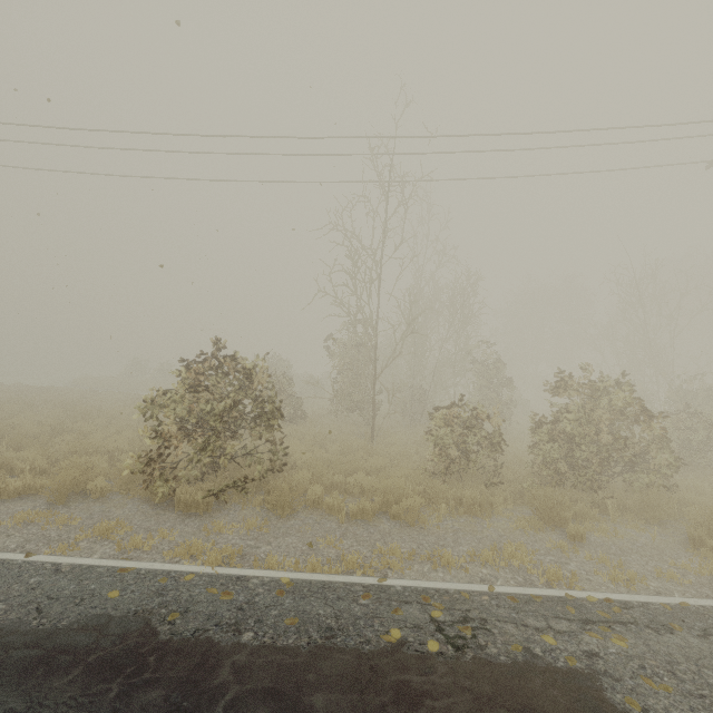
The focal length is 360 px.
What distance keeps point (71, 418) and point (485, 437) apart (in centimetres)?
1587

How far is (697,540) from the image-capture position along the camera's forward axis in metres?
6.64

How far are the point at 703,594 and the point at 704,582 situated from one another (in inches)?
22.1

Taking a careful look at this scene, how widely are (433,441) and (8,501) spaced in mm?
8920

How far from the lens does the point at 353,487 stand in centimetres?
912

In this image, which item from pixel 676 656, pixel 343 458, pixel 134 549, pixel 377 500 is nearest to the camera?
pixel 676 656

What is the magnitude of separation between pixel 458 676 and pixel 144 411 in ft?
21.4

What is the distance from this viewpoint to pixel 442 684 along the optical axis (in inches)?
123

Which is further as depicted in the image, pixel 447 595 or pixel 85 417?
pixel 85 417

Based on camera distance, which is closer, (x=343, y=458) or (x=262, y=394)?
(x=262, y=394)

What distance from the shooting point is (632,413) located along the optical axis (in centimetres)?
924

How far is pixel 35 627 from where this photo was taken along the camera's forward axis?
11.5 ft

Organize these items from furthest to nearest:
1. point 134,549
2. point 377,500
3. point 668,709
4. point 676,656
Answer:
1. point 377,500
2. point 134,549
3. point 676,656
4. point 668,709

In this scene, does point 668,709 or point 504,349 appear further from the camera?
point 504,349

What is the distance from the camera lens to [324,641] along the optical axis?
356 cm

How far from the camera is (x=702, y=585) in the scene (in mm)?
5379

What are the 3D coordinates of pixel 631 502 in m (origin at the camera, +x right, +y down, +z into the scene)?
(6.53, 3.48, 8.48)

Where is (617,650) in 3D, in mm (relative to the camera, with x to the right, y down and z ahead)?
(2709, 3044, 3697)

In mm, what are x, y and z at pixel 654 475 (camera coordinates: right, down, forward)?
(7164, 2852, 8570)

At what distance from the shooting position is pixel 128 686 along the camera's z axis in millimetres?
2918

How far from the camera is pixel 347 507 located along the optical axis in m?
7.57
